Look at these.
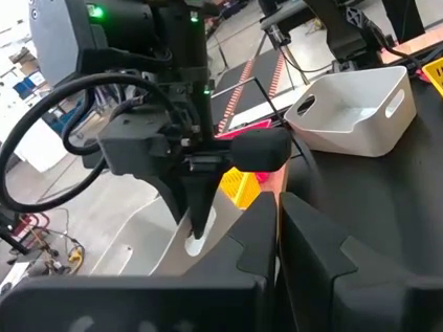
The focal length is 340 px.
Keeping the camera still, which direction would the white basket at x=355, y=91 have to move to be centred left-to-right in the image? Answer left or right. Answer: left
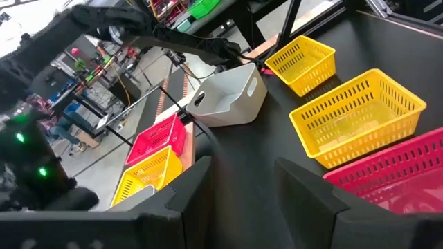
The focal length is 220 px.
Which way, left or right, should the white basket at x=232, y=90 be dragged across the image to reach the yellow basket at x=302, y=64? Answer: right
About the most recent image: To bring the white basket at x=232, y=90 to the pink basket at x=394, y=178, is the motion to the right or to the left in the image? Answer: right
